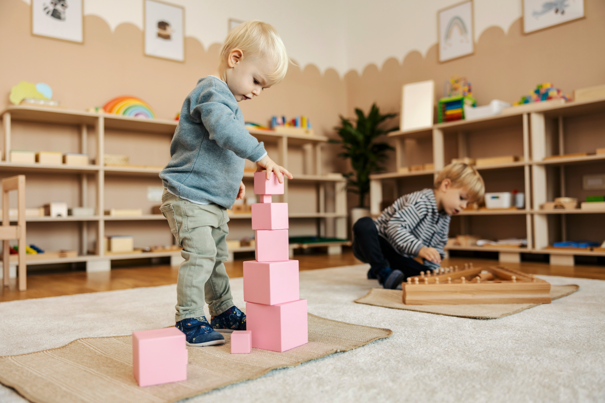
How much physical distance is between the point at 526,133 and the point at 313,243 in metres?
1.88

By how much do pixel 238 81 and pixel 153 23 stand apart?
293cm

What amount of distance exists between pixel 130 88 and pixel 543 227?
3293mm

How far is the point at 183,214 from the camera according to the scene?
117 centimetres

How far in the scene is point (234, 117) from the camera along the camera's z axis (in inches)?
45.1

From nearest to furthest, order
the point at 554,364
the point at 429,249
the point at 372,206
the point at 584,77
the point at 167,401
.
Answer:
the point at 167,401
the point at 554,364
the point at 429,249
the point at 584,77
the point at 372,206

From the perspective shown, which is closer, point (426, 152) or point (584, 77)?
point (584, 77)

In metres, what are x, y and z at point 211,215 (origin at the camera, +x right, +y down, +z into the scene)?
(-0.25, 0.04, 1.22)

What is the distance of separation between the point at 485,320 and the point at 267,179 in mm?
790

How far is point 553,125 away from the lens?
328 centimetres

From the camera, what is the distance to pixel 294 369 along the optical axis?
91 cm

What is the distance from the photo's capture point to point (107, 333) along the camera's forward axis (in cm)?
126

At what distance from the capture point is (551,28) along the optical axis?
3336mm

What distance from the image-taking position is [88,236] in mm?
3375

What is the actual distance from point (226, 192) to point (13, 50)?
2.81 meters

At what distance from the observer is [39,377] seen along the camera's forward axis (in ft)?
2.86

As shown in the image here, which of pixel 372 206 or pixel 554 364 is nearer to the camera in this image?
pixel 554 364

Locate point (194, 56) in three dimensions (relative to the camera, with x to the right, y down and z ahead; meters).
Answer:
(-0.95, -1.28, 3.93)

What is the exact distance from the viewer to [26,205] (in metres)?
3.15

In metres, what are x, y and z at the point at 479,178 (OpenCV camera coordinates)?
(0.78, -0.10, 1.97)

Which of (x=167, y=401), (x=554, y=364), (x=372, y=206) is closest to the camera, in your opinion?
(x=167, y=401)

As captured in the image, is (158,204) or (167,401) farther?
(158,204)

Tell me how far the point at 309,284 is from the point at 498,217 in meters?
2.19
